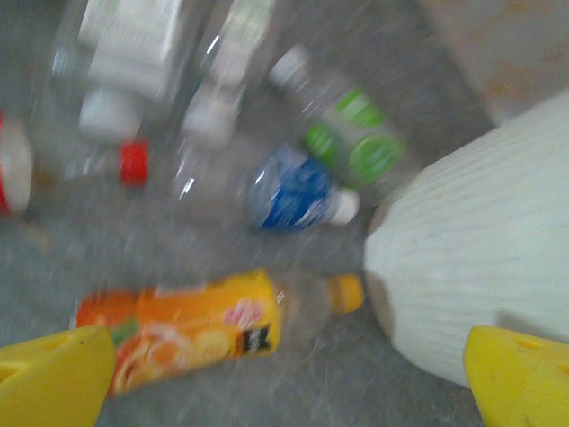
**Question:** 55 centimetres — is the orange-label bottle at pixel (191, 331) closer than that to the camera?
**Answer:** Yes

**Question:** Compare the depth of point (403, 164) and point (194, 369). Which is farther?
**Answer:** point (403, 164)

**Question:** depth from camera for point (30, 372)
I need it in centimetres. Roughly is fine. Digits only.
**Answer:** 7

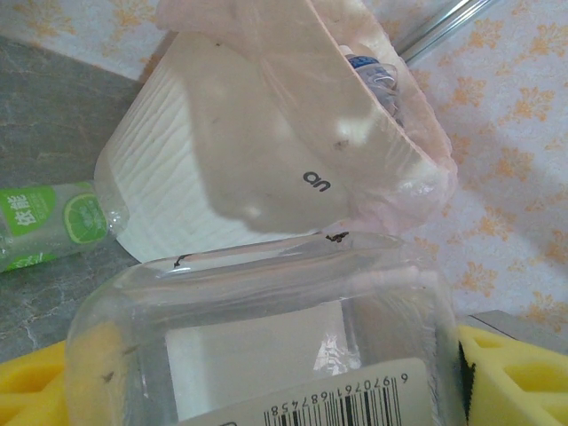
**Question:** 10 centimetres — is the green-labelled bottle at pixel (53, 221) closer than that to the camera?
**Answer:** No

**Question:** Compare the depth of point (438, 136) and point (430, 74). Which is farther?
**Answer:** point (430, 74)

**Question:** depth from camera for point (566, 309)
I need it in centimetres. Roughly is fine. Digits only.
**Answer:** 48

